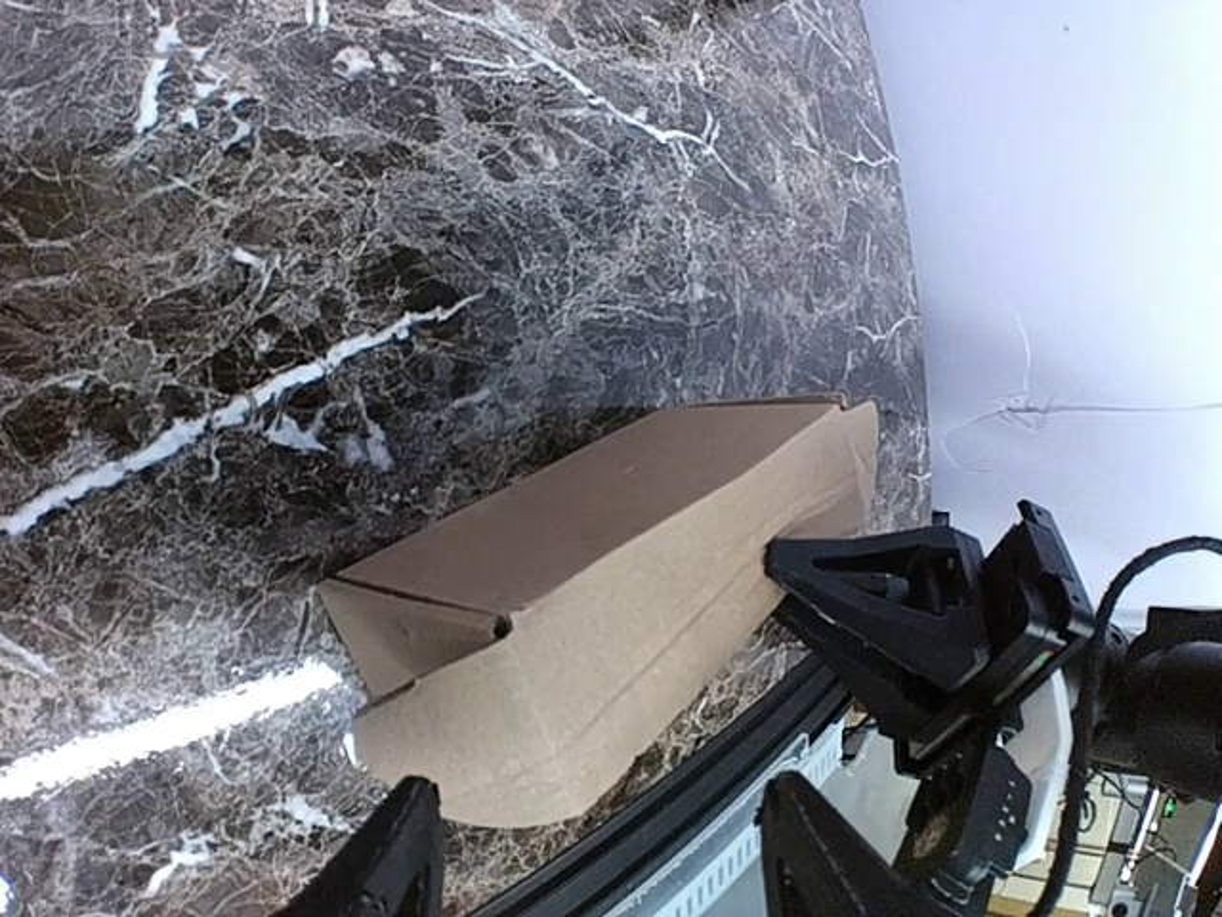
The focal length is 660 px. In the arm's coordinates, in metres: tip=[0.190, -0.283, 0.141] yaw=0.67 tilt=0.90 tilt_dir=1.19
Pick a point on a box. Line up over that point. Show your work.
Box: pixel (527, 639)
Where the gripper would land: (409, 709)
Offset right in the picture ≈ 0.020 m
Offset up in the picture ≈ 0.016 m
Picture right, in the arm's axes = (cos(yaw), sin(yaw)) = (cos(0.67), sin(0.67)) = (0.784, 0.621)
Picture up, in the arm's axes = (-sin(yaw), cos(yaw)) = (-0.621, 0.784)
Move = offset right · picture right + offset up · picture up = 0.020 · (0.784, 0.621) + 0.016 · (-0.621, 0.784) = (0.006, 0.025) m
Target = tip + move = (0.190, -0.283) + (0.006, 0.025) = (0.196, -0.258) m
Distance to move = √(0.006² + 0.025²) = 0.026 m
Lined up before the move (within 0.02 m)? 0.026 ≥ 0.02, so no
